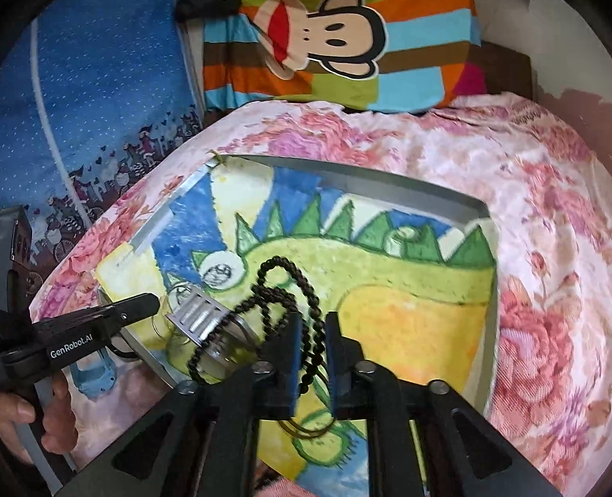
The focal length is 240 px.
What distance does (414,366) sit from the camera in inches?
5.52

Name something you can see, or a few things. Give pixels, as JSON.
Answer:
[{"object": "bead string", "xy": [314, 301]}]

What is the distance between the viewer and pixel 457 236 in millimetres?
188

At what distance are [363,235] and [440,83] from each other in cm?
101.0

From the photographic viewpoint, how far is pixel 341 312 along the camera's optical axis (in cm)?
17.9

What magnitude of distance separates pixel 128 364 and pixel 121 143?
933 mm

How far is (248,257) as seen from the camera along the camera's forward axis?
23.0 centimetres

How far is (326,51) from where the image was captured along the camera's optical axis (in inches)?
36.30

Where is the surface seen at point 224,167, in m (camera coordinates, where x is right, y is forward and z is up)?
(-0.114, 0.316, 0.115)

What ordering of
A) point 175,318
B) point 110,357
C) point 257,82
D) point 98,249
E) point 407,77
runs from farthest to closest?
point 257,82, point 407,77, point 98,249, point 110,357, point 175,318

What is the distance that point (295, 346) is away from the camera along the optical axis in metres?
0.090

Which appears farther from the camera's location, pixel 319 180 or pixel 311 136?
pixel 311 136

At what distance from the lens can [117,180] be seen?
73.0cm

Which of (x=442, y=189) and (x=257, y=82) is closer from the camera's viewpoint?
(x=442, y=189)

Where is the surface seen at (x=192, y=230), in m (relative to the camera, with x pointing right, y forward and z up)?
(-0.134, 0.267, 0.022)

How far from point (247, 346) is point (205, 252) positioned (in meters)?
0.139

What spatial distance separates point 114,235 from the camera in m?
0.323

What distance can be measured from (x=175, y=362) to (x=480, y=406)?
223 millimetres
